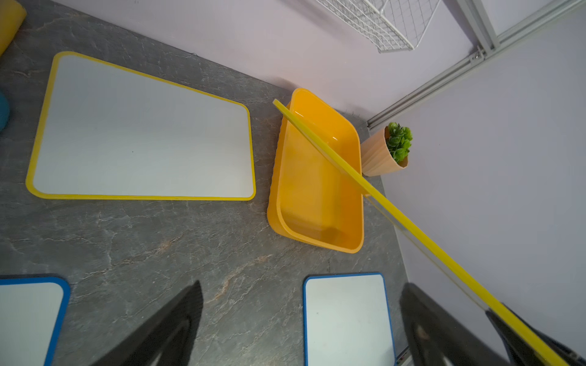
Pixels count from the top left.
The forward offset of the whiteboard at pixel (137, 136) from the gripper's fingertips along the approach axis is 26 cm.
The lateral shift required before the jaws line up with the whiteboard at pixel (137, 136) is 25 cm to the left.
